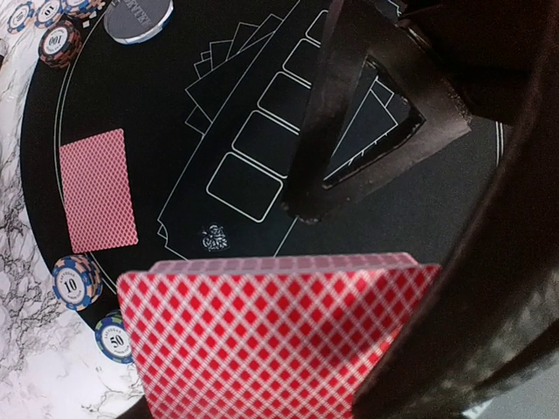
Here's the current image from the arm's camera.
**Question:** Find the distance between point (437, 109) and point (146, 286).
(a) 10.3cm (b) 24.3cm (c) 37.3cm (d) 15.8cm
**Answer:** a

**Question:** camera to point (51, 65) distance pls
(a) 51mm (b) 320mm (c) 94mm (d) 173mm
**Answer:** d

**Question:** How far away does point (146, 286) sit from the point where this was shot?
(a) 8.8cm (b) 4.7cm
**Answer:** b

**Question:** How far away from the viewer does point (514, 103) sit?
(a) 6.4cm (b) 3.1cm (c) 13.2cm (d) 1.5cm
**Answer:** a

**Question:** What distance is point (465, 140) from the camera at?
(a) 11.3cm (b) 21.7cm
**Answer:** b

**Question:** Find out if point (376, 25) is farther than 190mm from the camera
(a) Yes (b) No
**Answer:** b

